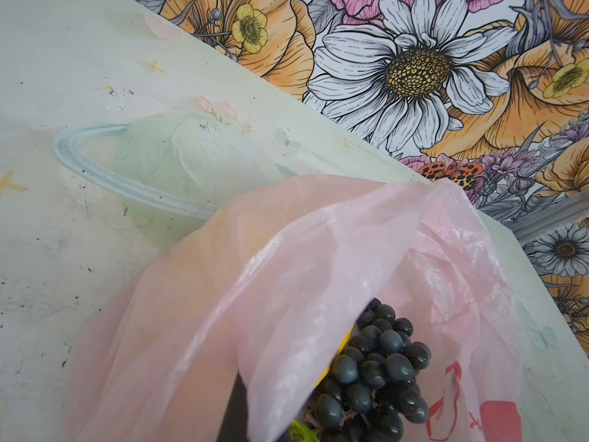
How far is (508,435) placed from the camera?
0.242m

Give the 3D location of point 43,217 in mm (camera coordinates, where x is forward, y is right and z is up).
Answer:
(174, -175, 2)

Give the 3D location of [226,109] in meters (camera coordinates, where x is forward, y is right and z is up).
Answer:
(0.366, -0.092, 0.138)

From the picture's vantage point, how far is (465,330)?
0.990 feet

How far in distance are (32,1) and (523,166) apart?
2.929 feet

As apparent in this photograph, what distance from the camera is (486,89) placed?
55.3cm

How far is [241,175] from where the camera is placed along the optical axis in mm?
317

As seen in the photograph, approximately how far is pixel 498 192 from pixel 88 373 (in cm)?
86.8

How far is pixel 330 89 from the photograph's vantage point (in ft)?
1.727

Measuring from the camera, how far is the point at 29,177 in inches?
7.07

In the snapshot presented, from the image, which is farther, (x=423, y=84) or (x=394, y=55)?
(x=423, y=84)

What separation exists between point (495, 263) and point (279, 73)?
1.333 feet

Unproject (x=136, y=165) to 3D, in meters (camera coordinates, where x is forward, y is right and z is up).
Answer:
(0.239, -0.145, 0.047)

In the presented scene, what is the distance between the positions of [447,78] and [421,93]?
42 millimetres

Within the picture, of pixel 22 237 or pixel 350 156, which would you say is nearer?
pixel 22 237

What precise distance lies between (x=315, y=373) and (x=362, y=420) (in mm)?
157

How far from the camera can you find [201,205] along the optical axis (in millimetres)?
261

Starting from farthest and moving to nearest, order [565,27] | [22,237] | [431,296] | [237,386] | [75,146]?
[565,27]
[431,296]
[75,146]
[22,237]
[237,386]

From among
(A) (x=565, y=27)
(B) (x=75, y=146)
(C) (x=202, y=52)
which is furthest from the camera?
(A) (x=565, y=27)

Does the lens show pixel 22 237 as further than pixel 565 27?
No

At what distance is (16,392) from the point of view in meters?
0.128

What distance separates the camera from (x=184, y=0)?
40.5 centimetres
